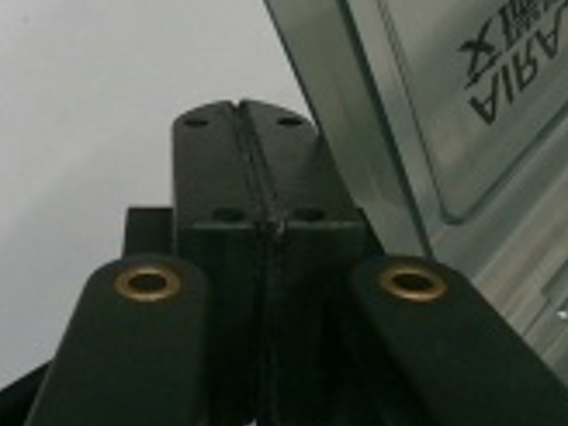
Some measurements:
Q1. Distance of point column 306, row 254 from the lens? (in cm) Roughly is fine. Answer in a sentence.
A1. From the look of it, point column 306, row 254 is 9 cm from the camera.

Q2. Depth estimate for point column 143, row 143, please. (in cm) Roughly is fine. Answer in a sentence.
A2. Point column 143, row 143 sits 15 cm from the camera.

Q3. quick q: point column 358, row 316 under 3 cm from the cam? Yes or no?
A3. no

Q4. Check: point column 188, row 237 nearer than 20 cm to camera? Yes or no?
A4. yes

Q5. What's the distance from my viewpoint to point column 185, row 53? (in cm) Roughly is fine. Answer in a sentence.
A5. The camera sees point column 185, row 53 at a depth of 16 cm.

